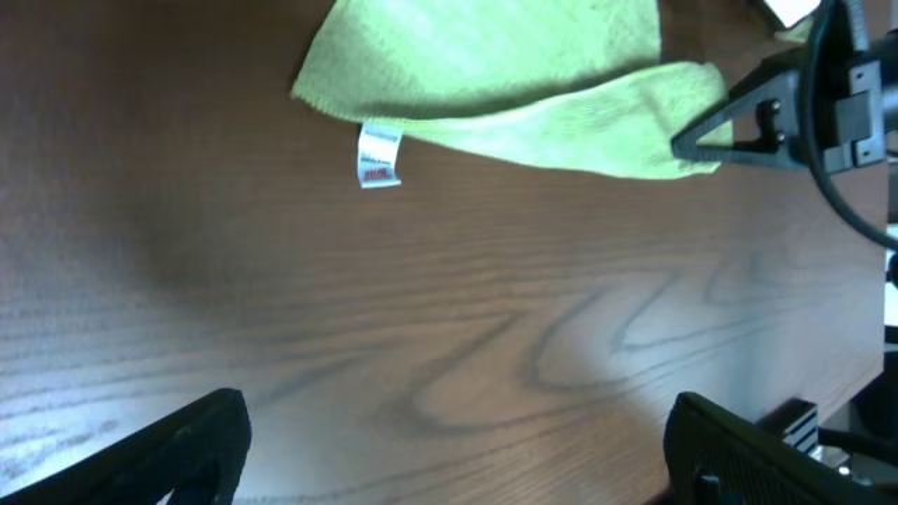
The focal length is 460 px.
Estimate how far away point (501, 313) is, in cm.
29.7
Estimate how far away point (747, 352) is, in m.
0.496
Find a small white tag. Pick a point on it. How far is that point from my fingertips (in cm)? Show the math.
Where the fingertips would meet: pixel (448, 414), depth ≈ 9.5 cm
Small white tag: pixel (382, 138), depth ≈ 24.4 cm
Ahead = object depth - fingertip depth = 24.4 - 9.5 = 14.9 cm
Right of the fingertips ≈ -3.7 cm
Down from the fingertips ≈ -9.5 cm
Distance = sqrt(ahead^2 + right^2 + down^2) = sqrt(14.9^2 + (-3.7)^2 + (-9.5)^2) = 18.1 cm
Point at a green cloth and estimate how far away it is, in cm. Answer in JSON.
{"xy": [507, 79], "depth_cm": 28.7}
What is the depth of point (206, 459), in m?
0.081
